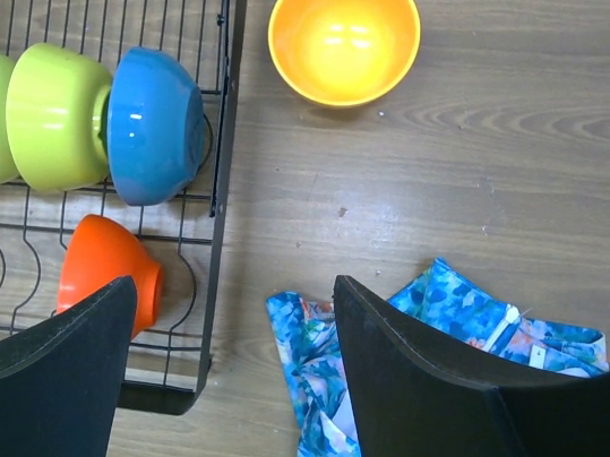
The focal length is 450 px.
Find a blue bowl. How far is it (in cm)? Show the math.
Pixel: (155, 123)
Edge pixels: (156, 51), (156, 204)
Size in pixels = 204 - 51 = 153 px
Physical size ≈ 10.6 cm
Distance from the camera = focal length × physical size / size in pixels = 450 × 10.6 / 153 = 31.2 cm
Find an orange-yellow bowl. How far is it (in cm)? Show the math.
Pixel: (344, 31)
Edge pixels: (268, 34), (419, 34)
Size in pixels = 419 - 268 = 151 px
Physical size ≈ 11.2 cm
Distance from the camera = focal length × physical size / size in pixels = 450 × 11.2 / 151 = 33.4 cm
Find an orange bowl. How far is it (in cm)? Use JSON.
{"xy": [105, 253], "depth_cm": 30.1}
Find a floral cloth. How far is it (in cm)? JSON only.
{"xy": [440, 299], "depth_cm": 33.1}
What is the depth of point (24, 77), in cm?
29.1
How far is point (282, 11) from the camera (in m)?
0.34
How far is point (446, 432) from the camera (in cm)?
6.3
